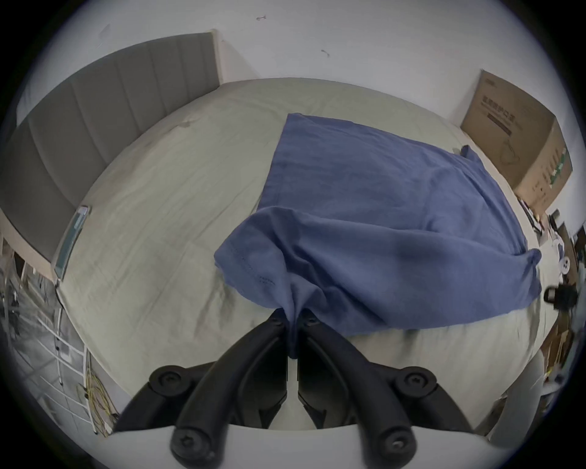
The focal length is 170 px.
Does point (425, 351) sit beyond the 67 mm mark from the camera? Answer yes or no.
Yes
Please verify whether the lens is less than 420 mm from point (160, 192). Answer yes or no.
Yes
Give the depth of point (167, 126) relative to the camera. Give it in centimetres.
Approximately 34.5 cm
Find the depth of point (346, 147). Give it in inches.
Approximately 9.6 in
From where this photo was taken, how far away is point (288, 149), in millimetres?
Approximately 233 mm
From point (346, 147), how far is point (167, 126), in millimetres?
Approximately 488 mm
